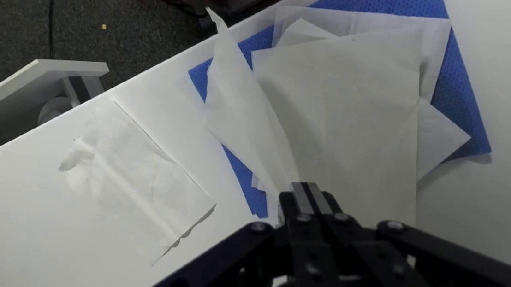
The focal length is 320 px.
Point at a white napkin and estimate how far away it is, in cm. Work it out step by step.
Pixel: (119, 169)
Opposite edges: (82, 134), (183, 234)
Span in pixels = √((183 - 82)² + (234 - 134)²) = 142 px
Real span ≈ 19.4 cm
Distance from the camera = focal length · real span / span in pixels = 320 · 19.4 / 142 = 43.7 cm
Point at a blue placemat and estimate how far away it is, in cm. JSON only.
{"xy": [453, 100], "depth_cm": 29.3}
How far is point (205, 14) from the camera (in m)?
1.105
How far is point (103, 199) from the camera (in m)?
0.449
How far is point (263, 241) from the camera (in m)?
0.111
